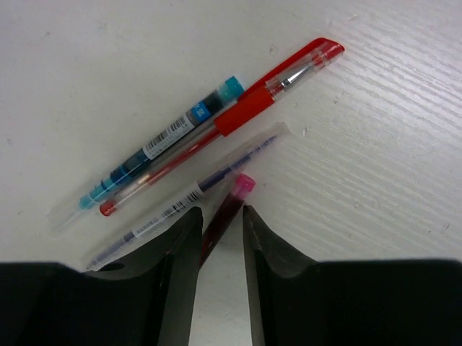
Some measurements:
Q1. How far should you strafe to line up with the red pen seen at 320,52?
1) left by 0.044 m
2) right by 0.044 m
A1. 2)

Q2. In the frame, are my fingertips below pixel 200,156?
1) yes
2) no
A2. 1)

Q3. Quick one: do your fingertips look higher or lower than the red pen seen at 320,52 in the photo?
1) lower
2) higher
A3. 1)

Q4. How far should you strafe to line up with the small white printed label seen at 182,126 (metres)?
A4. left by 0.019 m

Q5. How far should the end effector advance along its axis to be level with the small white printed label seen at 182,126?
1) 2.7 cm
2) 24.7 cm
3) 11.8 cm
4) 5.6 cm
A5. 1)

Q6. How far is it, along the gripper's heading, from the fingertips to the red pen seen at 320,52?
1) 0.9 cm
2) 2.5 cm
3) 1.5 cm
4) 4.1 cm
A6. 4)

